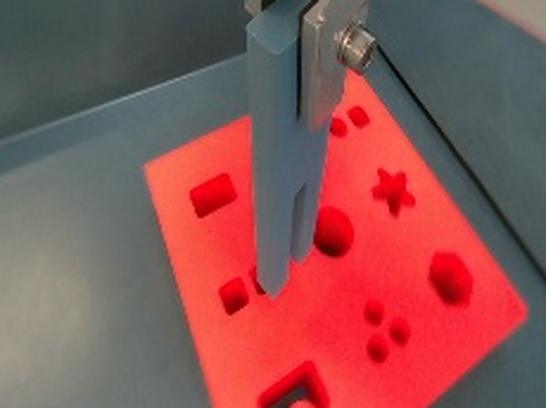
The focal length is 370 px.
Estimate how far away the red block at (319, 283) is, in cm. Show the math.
Physical span ≈ 23.1 cm
Edges: (192, 333), (469, 225)
Apparent span = √((469 - 192)² + (333 - 225)²) = 297 px
Depth = focal length × physical span / apparent span = 370 × 23.1 / 297 = 28.8 cm
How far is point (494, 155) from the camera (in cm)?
37.8
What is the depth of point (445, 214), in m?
0.314
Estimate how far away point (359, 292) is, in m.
0.277
